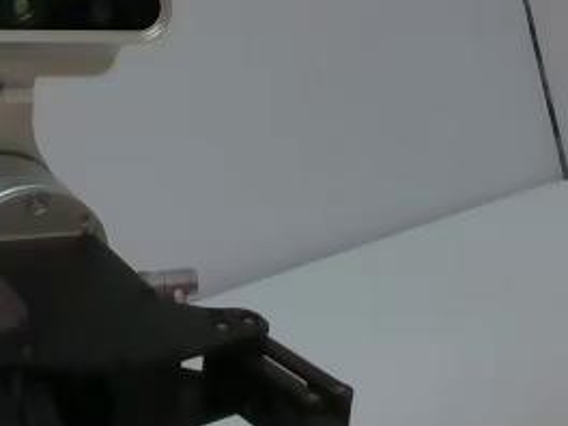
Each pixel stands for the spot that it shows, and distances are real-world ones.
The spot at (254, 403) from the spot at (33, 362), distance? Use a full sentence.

The spot at (254, 403) and the spot at (33, 362) sit about 7.0 cm from each other.

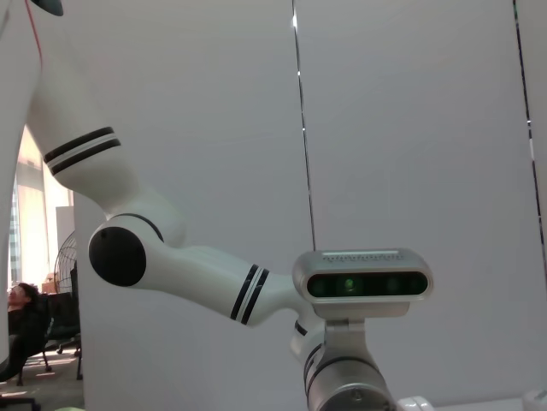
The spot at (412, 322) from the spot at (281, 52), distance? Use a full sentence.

The spot at (412, 322) and the spot at (281, 52) sit about 53.4 cm from each other.

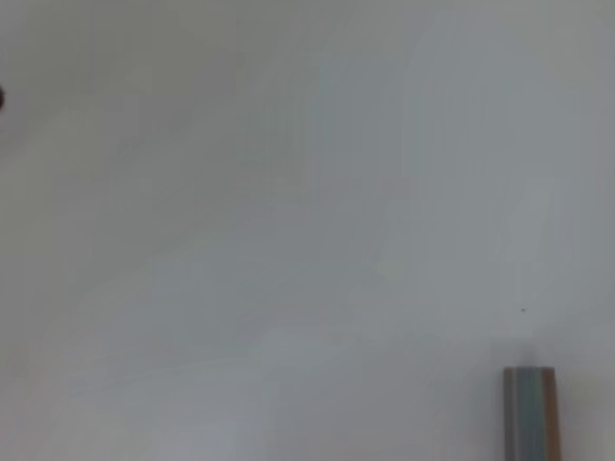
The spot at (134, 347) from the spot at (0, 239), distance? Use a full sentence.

The spot at (134, 347) and the spot at (0, 239) sit about 4.9 cm from each other.

